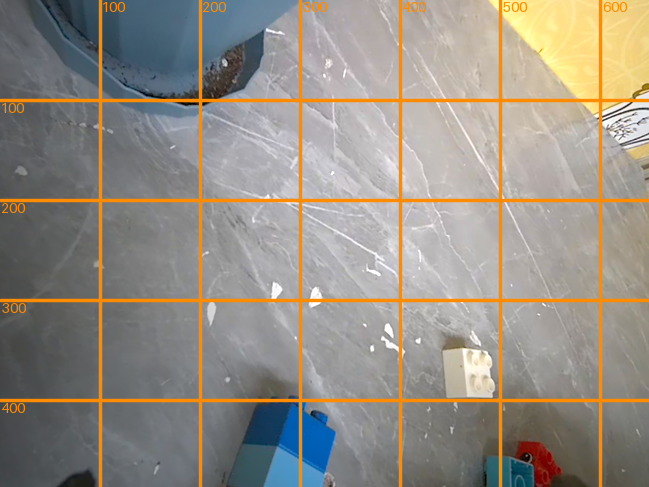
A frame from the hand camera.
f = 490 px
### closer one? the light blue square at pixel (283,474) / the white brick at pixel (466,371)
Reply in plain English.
The light blue square, I think.

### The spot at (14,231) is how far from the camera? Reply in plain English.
Maybe 20 cm.

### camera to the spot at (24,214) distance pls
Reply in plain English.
It's roughly 21 cm from the lens.

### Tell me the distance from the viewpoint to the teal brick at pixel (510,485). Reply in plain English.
I'd estimate 35 cm.

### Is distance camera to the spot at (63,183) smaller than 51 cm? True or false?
true

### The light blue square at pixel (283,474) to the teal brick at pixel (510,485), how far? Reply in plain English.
The distance is about 20 cm.

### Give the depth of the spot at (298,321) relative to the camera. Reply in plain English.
Somewhere near 29 cm.

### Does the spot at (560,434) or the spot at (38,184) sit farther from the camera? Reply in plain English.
The spot at (560,434) is farther.

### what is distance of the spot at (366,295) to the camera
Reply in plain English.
About 33 cm.

